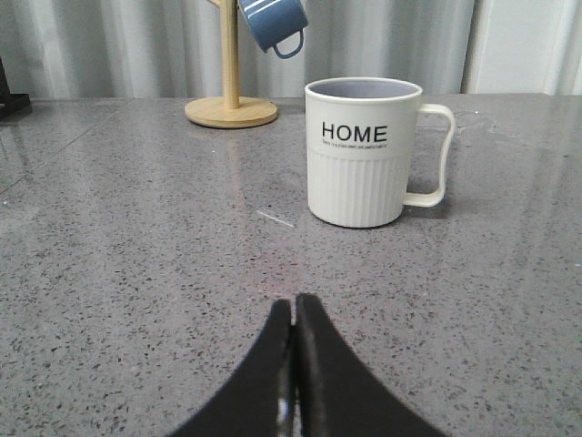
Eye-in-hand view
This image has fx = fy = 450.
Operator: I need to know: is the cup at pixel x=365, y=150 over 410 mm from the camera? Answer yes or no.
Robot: no
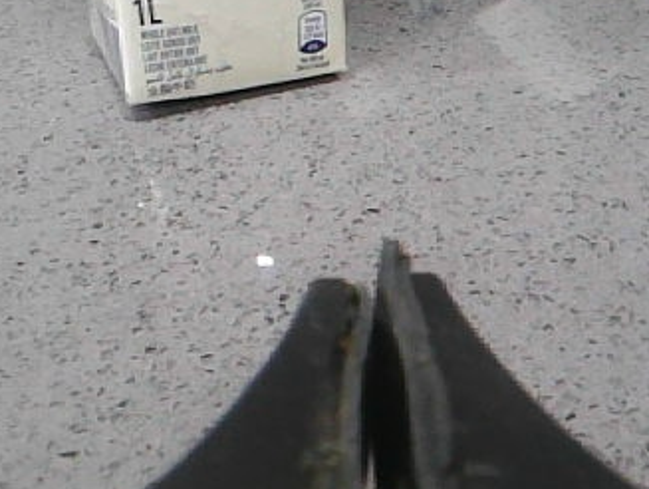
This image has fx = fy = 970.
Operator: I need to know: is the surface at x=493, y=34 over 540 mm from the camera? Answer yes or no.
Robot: no
